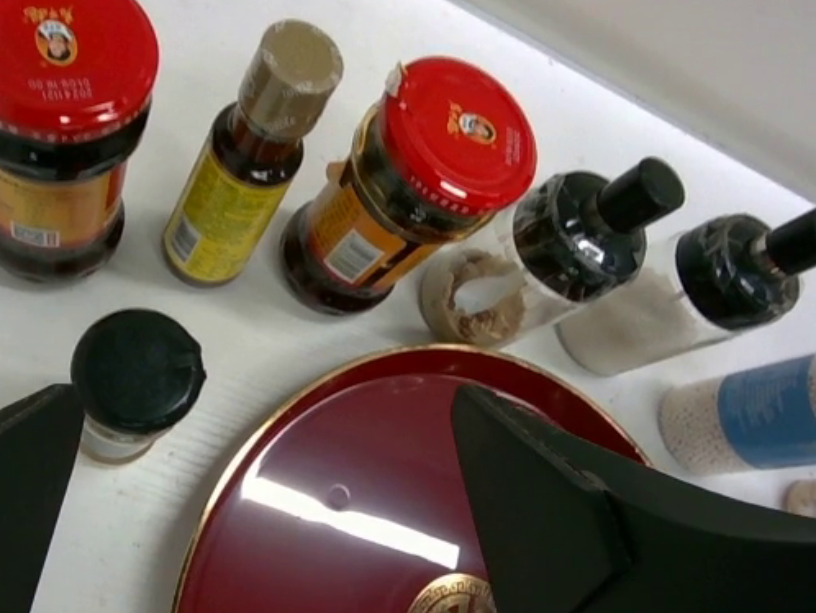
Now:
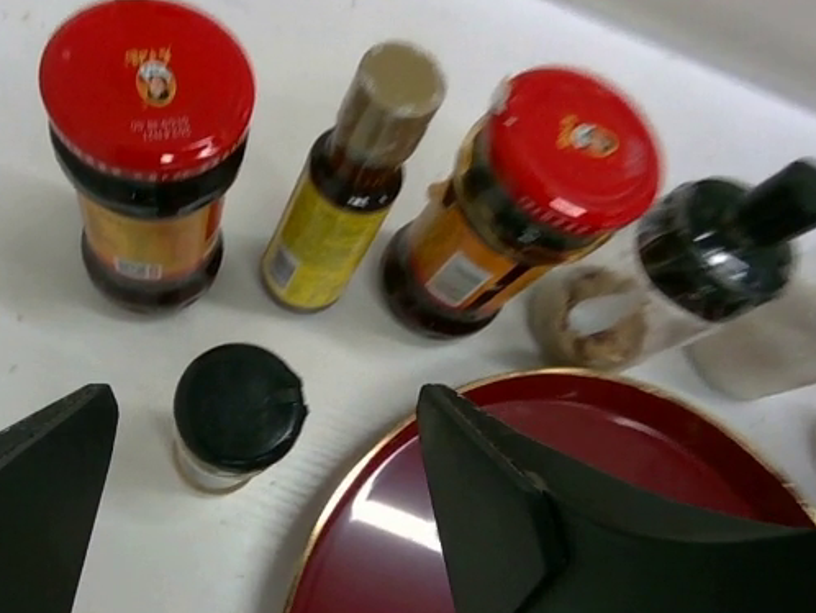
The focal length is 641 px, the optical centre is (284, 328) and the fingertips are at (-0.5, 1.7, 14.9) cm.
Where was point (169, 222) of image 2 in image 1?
[68, 186]
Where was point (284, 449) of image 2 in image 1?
[181, 413]
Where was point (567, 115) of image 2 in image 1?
[454, 103]
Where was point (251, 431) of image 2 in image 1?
[149, 395]
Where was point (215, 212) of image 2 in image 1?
[116, 179]
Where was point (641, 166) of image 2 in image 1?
[517, 154]
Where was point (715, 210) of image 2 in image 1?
[580, 200]
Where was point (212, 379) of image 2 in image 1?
[110, 346]
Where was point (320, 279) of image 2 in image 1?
[221, 252]
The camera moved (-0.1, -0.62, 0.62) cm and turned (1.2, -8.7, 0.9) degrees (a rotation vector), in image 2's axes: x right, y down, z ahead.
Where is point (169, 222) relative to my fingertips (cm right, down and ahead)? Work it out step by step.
Match in image 1: (68, 186)
Lens distortion: small
With the camera's turn undone = (68, 186) rotated by (-1.2, 8.7, -0.9) degrees = (171, 208)
Shift in y = 208 - 222 = -14 px
Pixels from centre = 208 - 328 = -120 px
Depth = (focal length × move down - pixels from centre × move ahead) / shift = (641 × (-0.62) - (-120) × 0.62) / (-14) = (-397.42 - (-74.4)) / (-14) = -323.02 / (-14) = 23.1 cm
Right of the camera = (x - centre x) × depth / focal length = (169 - 284) × 23.1 / 641 = -4.1 cm
Down from the camera = (y - centre y) × depth / focal length = (222 - 328) × 23.1 / 641 = -3.8 cm
Offset = (right, down, depth) - fingertips = (-4.1, -3.8, 23.1) - (-0.5, 1.7, 14.9) = (-3.6, -5.5, 8.2) cm
Is that point where the fingertips would close? no
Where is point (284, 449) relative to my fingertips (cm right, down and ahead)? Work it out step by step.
Match in image 1: (181, 413)
Lens distortion: small
With the camera's turn undone = (181, 413) rotated by (-1.2, 8.7, -0.9) degrees = (280, 426)
Shift in y = 426 - 449 = -23 px
Pixels from centre = 426 - 328 = 98 px
Depth = (focal length × move down - pixels from centre × move ahead) / shift = (641 × (-0.62) - 98 × 0.62) / (-23) = (-397.42 - 60.76) / (-23) = -458.18 / (-23) = 19.9 cm
Right of the camera = (x - centre x) × depth / focal length = (284 - 284) × 19.9 / 641 = 0.0 cm
Down from the camera = (y - centre y) × depth / focal length = (449 - 328) × 19.9 / 641 = 3.8 cm
Offset = (right, down, depth) - fingertips = (0.0, 3.8, 19.9) - (-0.5, 1.7, 14.9) = (0.5, 2.1, 5.0) cm
Is that point where the fingertips would close? no
